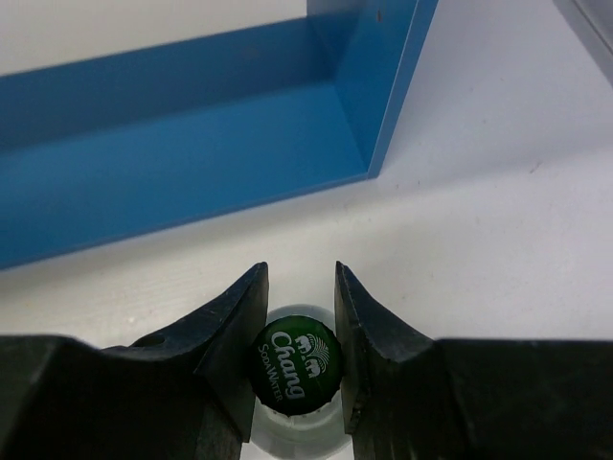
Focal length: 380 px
### Quick check: how far is the surface at [314, 237] from the surface at [11, 156]? Reply in plain English.
The segment joining the surface at [314, 237] and the surface at [11, 156] has a length of 10.8 inches.

### How far is the surface at [402, 278] from the surface at [357, 42]? Reply in plain English.
As the crow flies, the surface at [402, 278] to the surface at [357, 42] is 7.1 inches.

### So how far away from us is the surface at [372, 117] in this picture? Reply in plain English.
In this image, the depth of the surface at [372, 117] is roughly 11.1 inches.

### Verify: the surface at [11, 156] has smaller depth from the camera than the surface at [357, 42]. Write 1 for yes and 0 for no.
0

### How far back is the surface at [195, 27] relative to the surface at [314, 237], as seen by the camera? Reply in plain English.
The difference in camera distance, the surface at [195, 27] minus the surface at [314, 237], is 3.2 inches.

### depth of the surface at [402, 278]
Reply in plain English.
Looking through the camera, the surface at [402, 278] is about 12.0 inches away.

### In this photo, does the surface at [560, 162] lie less than 30 inches from the point the shot was taken from? Write 1 for yes and 0 for no.
1

